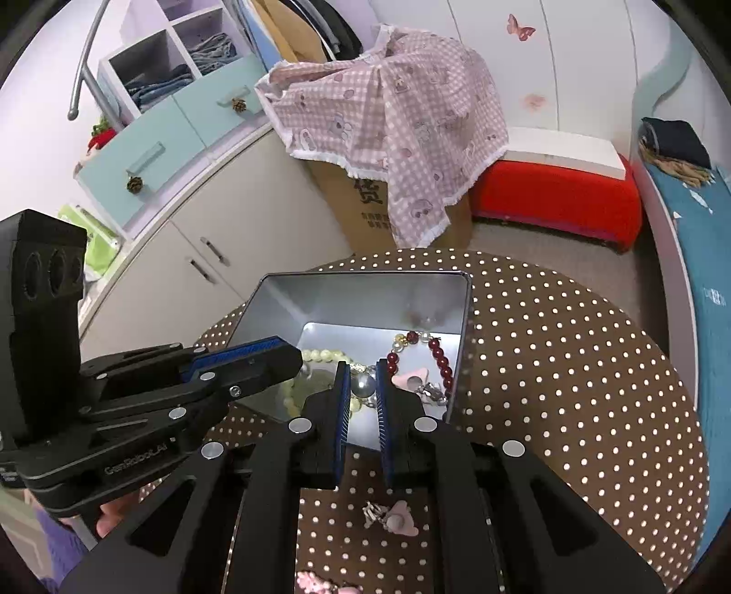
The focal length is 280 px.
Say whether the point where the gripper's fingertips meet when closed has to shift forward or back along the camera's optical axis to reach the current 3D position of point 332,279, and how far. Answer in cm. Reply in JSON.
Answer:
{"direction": "forward", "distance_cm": 4.5}

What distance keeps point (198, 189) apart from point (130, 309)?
0.385 metres

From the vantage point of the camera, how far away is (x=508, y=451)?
61 mm

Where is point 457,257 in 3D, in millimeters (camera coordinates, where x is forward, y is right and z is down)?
(231, 83, -40)

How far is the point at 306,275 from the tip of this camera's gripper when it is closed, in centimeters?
8.2

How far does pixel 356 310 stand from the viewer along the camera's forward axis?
0.199 metres

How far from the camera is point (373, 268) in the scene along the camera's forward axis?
25.8cm

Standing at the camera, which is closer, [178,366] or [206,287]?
[178,366]

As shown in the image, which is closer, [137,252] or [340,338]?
[340,338]

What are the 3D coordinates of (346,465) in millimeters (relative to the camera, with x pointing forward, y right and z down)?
(161, -9, 104)

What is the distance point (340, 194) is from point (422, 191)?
1.317ft

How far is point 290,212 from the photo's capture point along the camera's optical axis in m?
0.940

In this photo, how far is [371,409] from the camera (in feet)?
0.591

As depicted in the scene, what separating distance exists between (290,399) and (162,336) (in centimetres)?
70.1

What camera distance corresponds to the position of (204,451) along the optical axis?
0.062m

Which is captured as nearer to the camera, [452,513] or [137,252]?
[452,513]

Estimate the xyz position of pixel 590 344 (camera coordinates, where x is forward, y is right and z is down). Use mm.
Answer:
(142, 155, 27)

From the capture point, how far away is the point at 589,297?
0.160 m

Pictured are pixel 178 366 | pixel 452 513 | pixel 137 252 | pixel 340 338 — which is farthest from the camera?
pixel 137 252

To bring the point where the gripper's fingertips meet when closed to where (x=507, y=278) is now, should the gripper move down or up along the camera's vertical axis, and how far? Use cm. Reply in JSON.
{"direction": "up", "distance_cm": 5.7}

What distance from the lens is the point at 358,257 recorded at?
0.903 feet

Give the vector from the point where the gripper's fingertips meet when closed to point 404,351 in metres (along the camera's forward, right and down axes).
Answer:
(0.065, 0.030, -0.004)

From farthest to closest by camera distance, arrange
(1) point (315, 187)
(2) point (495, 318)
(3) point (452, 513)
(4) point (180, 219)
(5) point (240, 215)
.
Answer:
(1) point (315, 187), (5) point (240, 215), (4) point (180, 219), (2) point (495, 318), (3) point (452, 513)

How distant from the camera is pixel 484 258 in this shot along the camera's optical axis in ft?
0.716

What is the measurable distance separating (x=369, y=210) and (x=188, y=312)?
689 millimetres

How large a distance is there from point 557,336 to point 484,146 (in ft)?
3.215

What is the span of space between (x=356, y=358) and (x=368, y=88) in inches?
25.04
